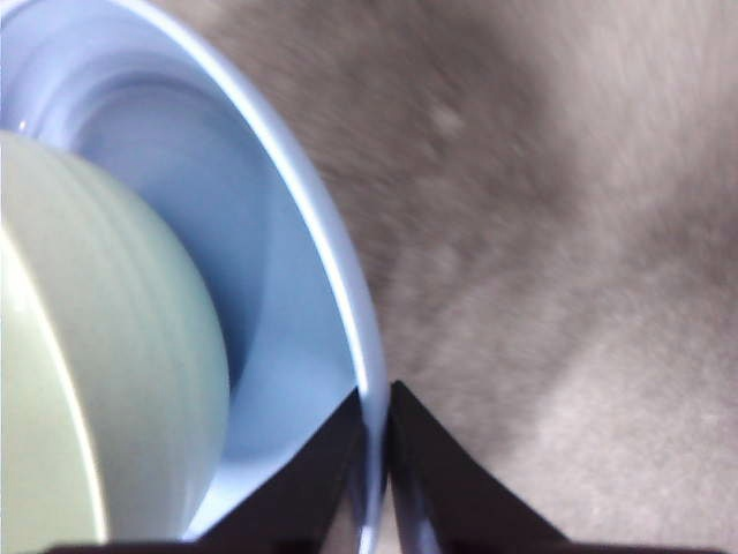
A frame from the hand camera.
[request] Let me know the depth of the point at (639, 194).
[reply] 13.4 cm
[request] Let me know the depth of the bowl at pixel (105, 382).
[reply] 10.7 cm
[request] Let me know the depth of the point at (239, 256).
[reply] 15.7 cm
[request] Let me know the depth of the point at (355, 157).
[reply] 17.3 cm
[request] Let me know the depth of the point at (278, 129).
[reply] 12.0 cm
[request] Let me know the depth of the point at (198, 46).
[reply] 12.6 cm
